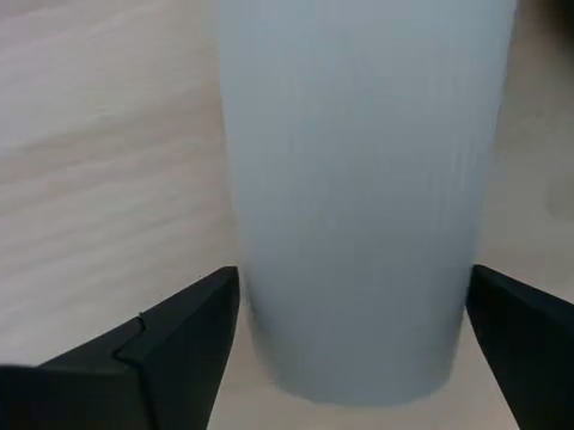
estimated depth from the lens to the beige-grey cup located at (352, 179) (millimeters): 81
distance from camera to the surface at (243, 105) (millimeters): 84
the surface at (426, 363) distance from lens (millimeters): 99
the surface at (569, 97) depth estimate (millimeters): 149
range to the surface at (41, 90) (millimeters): 132
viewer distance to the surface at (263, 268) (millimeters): 95
